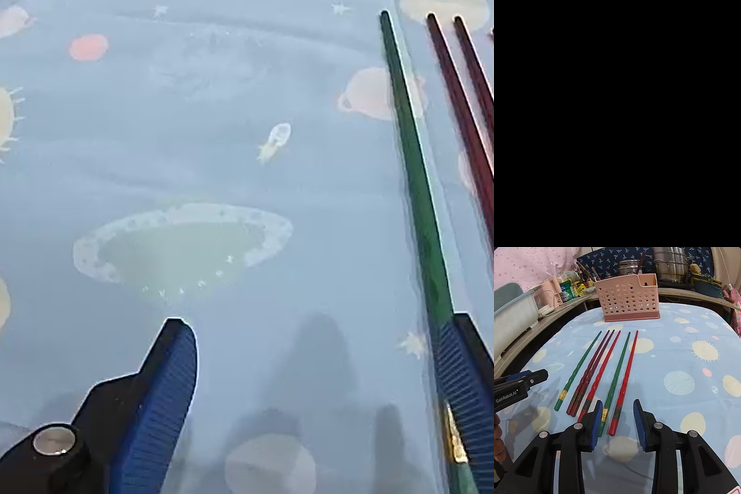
Q: How much more remote from the camera is the point at (114,103) than the point at (378,447)?
1) 4.0 cm
2) 39.5 cm
3) 8.5 cm
4) 18.4 cm
A: 3) 8.5 cm
Q: Quick one: depth of the bench located at (146,93)?
1) 49.9 cm
2) 102.7 cm
3) 24.3 cm
A: 3) 24.3 cm
Q: I need to know which of the point at (350,273) and the point at (324,460) is farther from the camera.
1) the point at (350,273)
2) the point at (324,460)
A: 1) the point at (350,273)
